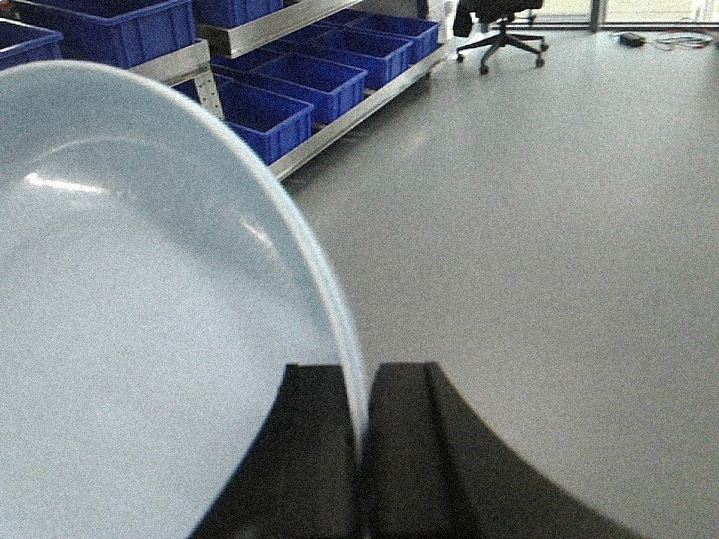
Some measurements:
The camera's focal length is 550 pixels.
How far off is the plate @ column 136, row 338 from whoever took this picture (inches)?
6.0
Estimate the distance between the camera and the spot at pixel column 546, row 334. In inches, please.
60.0
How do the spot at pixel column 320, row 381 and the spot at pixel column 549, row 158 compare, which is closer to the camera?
spot at pixel column 320, row 381
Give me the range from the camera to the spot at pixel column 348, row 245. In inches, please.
82.3
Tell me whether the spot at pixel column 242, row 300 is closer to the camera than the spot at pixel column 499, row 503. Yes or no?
no
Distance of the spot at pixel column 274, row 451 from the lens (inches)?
3.3
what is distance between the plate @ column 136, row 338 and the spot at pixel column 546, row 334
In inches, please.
59.0
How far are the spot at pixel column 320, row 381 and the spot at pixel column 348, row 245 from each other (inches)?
78.2
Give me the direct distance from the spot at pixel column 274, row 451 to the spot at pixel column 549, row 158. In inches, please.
98.1
